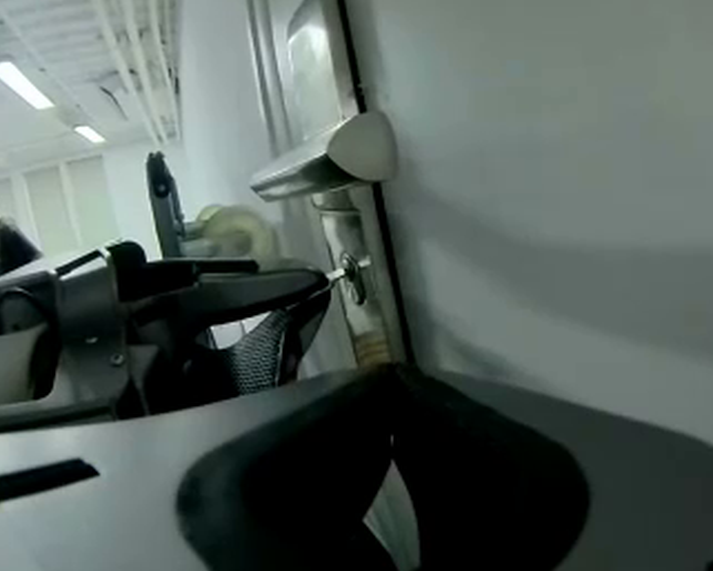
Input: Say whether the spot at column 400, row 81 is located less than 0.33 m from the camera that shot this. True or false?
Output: true
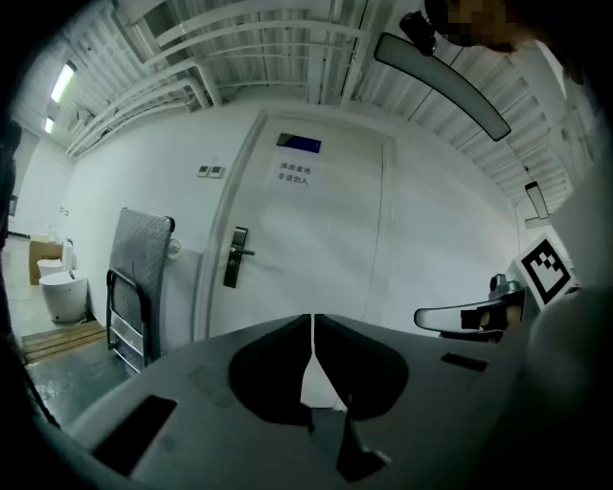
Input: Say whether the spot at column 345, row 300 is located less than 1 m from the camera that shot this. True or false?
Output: true
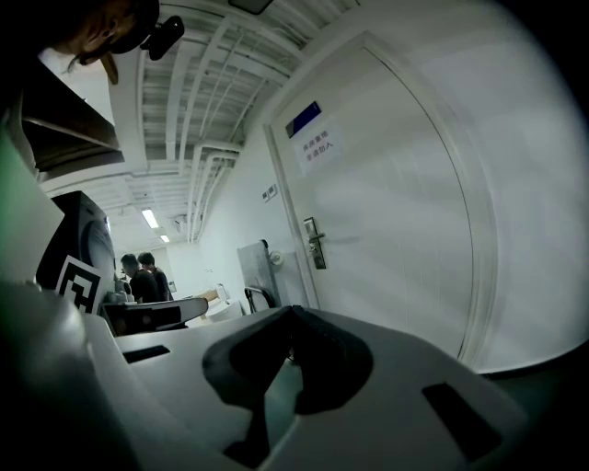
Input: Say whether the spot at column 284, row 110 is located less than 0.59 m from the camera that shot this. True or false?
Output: false
